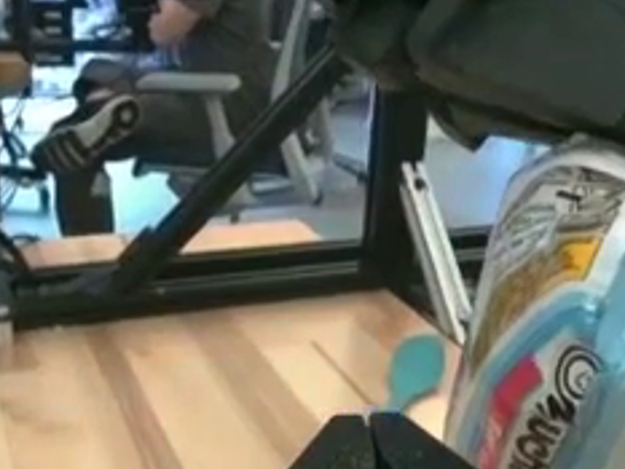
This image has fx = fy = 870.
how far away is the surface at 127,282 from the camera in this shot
64.0 cm
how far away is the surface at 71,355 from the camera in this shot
58.4 cm
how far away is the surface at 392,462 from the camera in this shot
8.8 cm
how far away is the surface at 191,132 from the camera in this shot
202.3 cm
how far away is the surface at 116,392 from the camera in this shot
54.0 cm
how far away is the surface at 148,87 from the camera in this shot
196.7 cm
